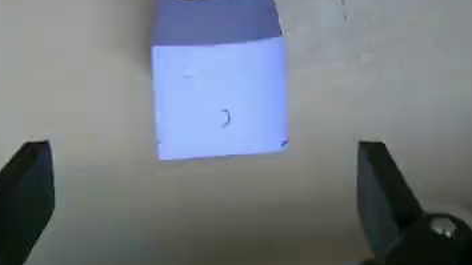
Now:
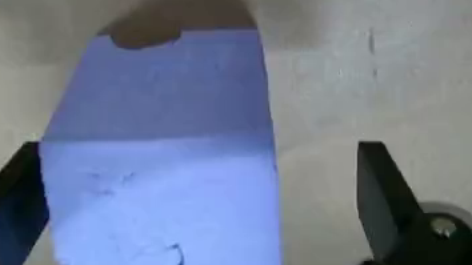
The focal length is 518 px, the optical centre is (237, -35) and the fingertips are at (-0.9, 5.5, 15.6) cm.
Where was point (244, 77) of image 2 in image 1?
[265, 14]
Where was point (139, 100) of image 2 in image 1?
[203, 27]
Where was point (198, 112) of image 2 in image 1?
[241, 32]
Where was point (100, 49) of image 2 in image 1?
[168, 0]
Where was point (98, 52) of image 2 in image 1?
[167, 2]
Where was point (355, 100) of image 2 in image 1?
[333, 35]
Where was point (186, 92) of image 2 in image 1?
[230, 22]
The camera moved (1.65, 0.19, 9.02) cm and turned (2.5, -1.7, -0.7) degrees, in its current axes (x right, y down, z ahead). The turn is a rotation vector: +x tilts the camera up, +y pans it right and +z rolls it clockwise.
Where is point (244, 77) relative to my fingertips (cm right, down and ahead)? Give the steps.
Same point in image 1: (265, 14)
Lens distortion: small
Without the rotation = (265, 14) rotated by (-2.5, 1.7, 0.7) degrees = (280, 37)
Parallax in y = 37 - 77 = -40 px
Pixels from centre = 37 - (-35) = 72 px
Depth = (focal length · move down - pixels from centre · move ahead) / parallax = (518 · 0.19 - 72 · 9.02) / (-40) = (98.42 - 649.44) / (-40) = -551.02 / (-40) = 13.8 cm
Right of the camera = (x - centre x) · depth / focal length = (244 - 237) · 13.8 / 518 = 0.2 cm
Down from the camera = (y - centre y) · depth / focal length = (77 - (-35)) · 13.8 / 518 = 3.0 cm
From the fingertips = (right, down, depth) - fingertips = (0.2, 3.0, 13.8) - (-0.9, 5.5, 15.6) = (1.1, -2.5, -1.8) cm
Between the fingers? no
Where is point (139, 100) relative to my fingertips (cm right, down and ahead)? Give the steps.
Same point in image 1: (203, 27)
Lens distortion: small
Without the rotation = (203, 27) rotated by (-2.5, 1.7, 0.7) degrees = (217, 50)
Parallax in x = 217 - 139 = 78 px
Pixels from centre = 217 - 237 = -20 px
Depth = (focal length · move right - pixels from centre · move ahead) / parallax = (518 · 1.65 - (-20) · 9.02) / 78 = (854.7 - (-180.4)) / 78 = 1035.1 / 78 = 13.3 cm
Right of the camera = (x - centre x) · depth / focal length = (139 - 237) · 13.3 / 518 = -2.5 cm
Down from the camera = (y - centre y) · depth / focal length = (100 - (-35)) · 13.3 / 518 = 3.5 cm
From the fingertips = (right, down, depth) - fingertips = (-2.5, 3.5, 13.3) - (-0.9, 5.5, 15.6) = (-1.6, -2.0, -2.3) cm
Between the fingers? no
